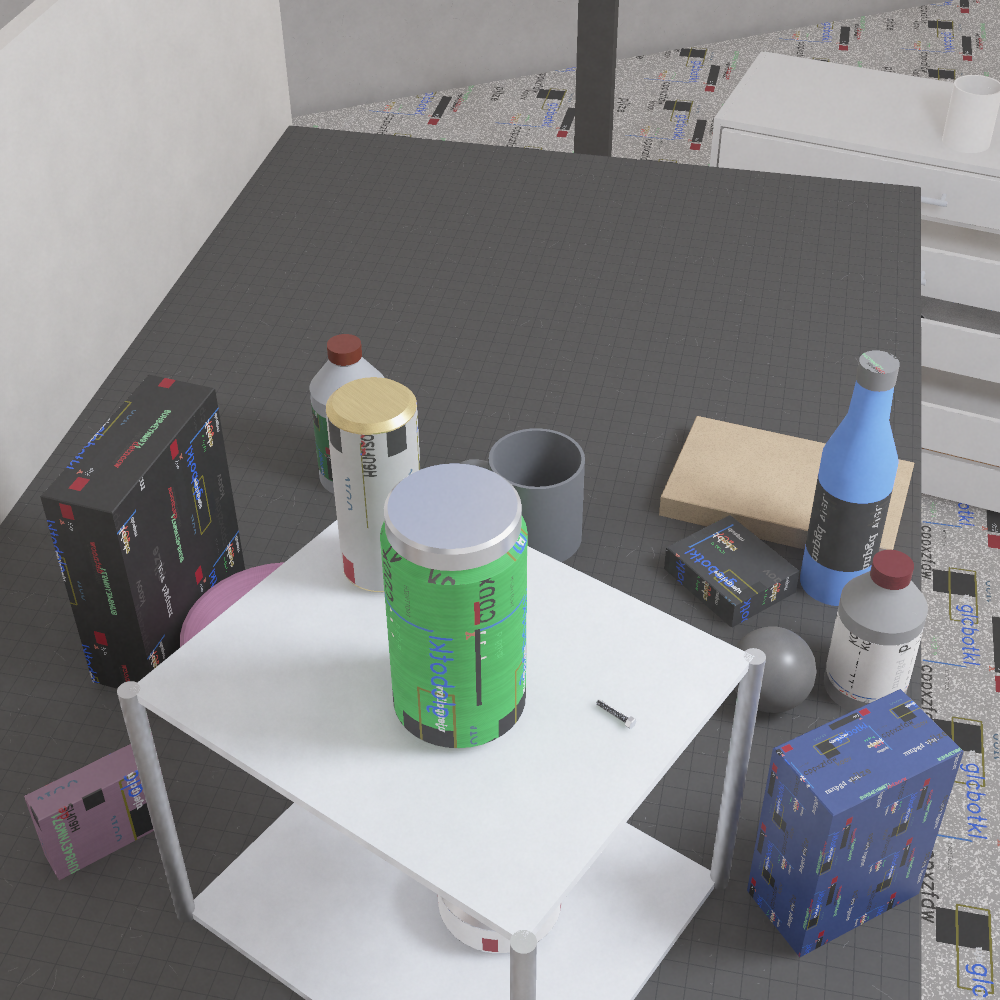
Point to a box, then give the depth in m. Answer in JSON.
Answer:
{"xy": [144, 526], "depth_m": 1.067}

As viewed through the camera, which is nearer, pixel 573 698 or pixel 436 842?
pixel 436 842

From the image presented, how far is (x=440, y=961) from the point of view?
3.158 ft

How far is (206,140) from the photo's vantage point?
1645 millimetres

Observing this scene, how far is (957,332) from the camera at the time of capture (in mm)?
2548

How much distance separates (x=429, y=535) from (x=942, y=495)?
212.4 cm

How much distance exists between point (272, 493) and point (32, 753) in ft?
1.114

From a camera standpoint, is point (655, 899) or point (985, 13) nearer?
point (655, 899)

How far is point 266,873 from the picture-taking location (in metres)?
1.016

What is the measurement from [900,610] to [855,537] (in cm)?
11.4

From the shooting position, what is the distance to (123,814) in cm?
102.2

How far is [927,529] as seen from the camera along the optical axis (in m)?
2.628

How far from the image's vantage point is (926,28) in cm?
432.1

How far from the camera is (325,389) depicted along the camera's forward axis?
1.269 metres

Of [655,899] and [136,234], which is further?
[136,234]

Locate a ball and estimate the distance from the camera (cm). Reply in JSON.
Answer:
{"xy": [782, 668], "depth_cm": 109.0}

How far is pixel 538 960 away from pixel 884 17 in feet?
13.188

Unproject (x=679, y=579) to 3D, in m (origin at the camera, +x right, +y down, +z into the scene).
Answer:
(0.154, 0.068, 1.243)

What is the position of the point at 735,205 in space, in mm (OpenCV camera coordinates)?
(283, -354, 1737)
